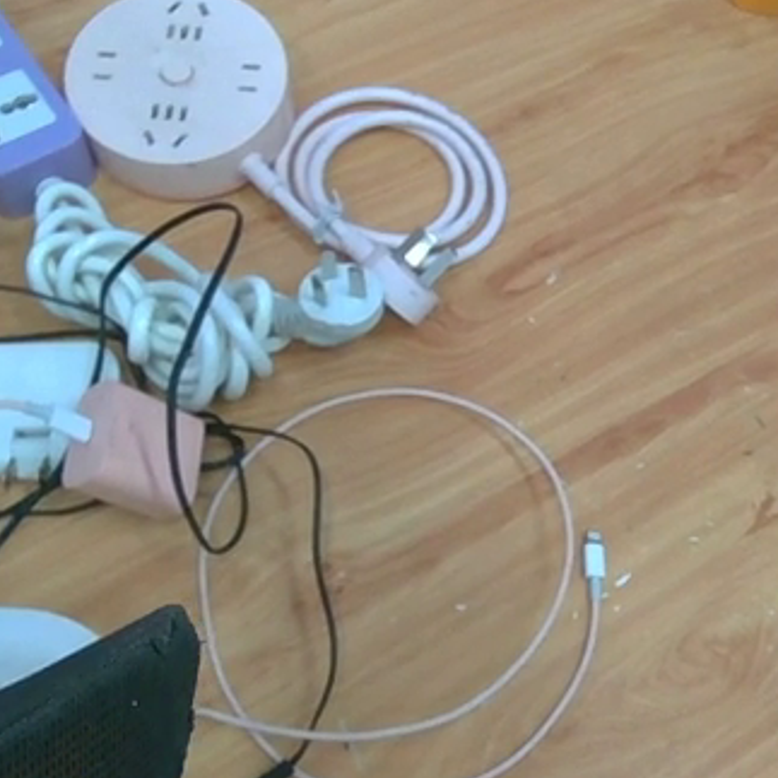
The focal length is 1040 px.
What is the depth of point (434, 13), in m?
0.553
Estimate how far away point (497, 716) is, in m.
0.414
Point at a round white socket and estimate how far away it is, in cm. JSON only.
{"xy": [177, 56], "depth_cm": 47.5}
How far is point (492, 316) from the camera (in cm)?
48.6
